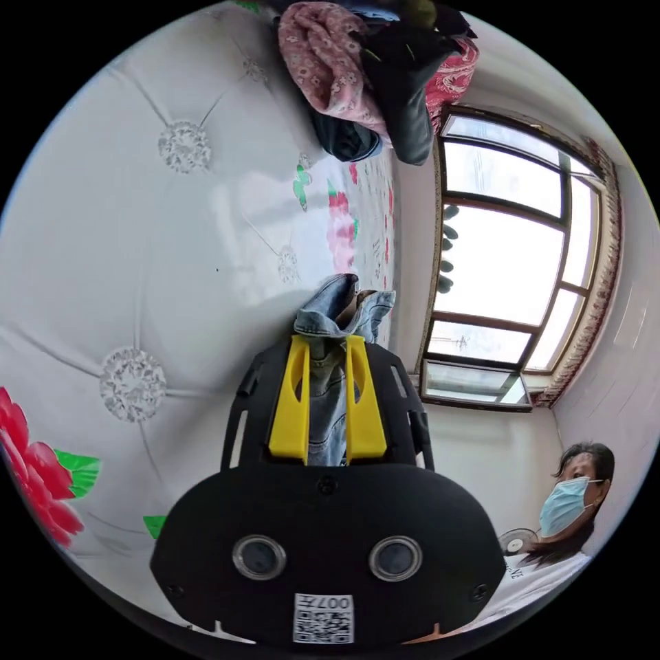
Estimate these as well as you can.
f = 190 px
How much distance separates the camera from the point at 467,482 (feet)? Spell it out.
Four feet.
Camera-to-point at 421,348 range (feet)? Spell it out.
Seven feet.
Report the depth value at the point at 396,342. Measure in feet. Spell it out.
Seven feet.
